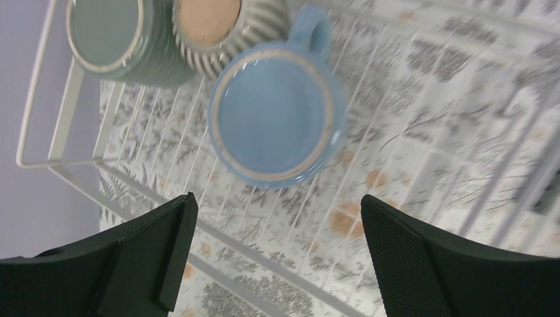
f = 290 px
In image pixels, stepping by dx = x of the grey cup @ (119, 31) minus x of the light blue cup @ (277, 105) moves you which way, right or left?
Left
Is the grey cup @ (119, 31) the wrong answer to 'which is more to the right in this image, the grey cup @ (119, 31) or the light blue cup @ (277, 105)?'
Yes
